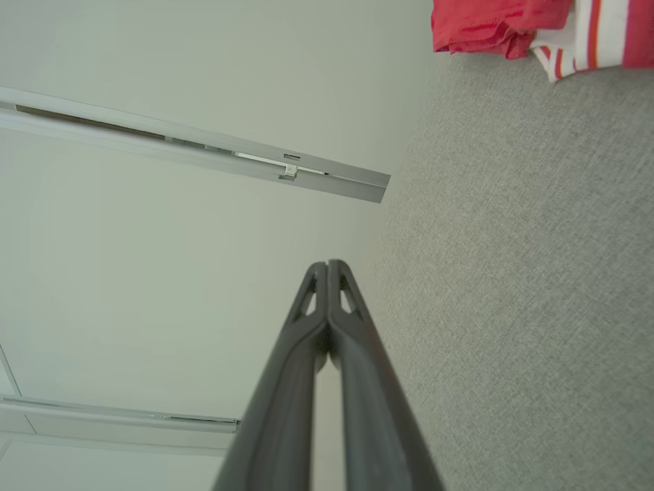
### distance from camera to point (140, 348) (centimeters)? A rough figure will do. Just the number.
105

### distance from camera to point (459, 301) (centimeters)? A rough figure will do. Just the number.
24

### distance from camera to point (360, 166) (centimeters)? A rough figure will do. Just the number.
76

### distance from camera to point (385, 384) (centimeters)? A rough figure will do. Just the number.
6

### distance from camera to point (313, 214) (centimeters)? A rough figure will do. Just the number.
82

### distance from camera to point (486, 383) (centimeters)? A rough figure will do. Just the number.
21

